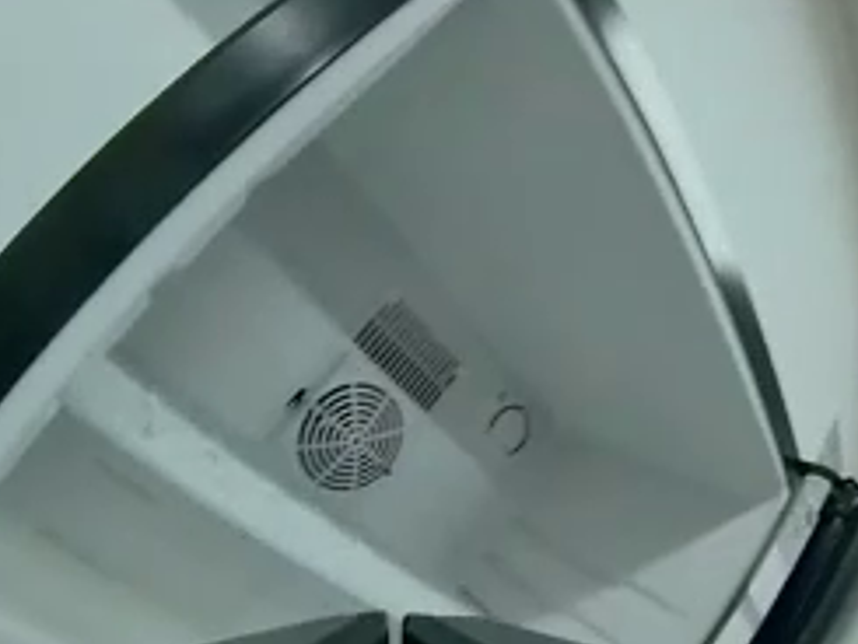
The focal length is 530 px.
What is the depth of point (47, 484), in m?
0.28
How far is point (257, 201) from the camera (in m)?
0.31
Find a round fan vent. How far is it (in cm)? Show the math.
Pixel: (341, 435)
Endpoints: (295, 437), (400, 437)
Apparent size = 400 - 295 = 105 px
Physical size ~ 7.6 cm
Depth = focal length * physical size / apparent size = 530 * 7.6 / 105 = 38.4 cm
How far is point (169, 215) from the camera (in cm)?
11.4
